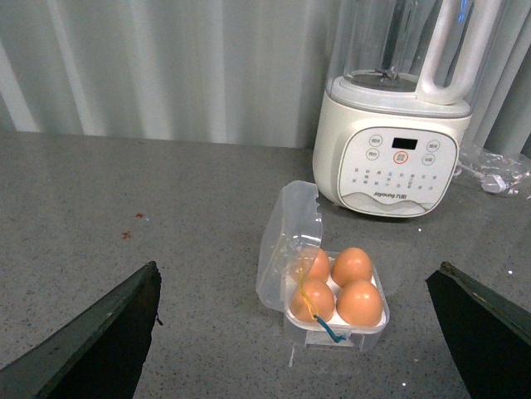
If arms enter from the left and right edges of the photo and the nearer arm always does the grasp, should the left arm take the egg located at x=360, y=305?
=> no
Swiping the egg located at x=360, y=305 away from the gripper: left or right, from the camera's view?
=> right
